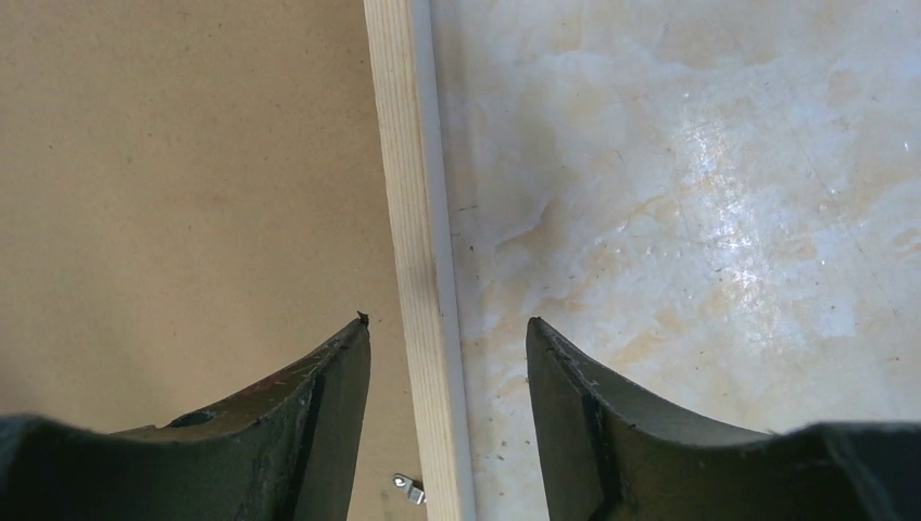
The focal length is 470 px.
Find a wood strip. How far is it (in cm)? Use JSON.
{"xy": [432, 330], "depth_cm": 17.5}
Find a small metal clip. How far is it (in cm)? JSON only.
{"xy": [404, 483], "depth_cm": 21.1}
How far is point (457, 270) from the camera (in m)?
0.18
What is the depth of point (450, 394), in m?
0.18
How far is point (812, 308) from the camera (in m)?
0.15
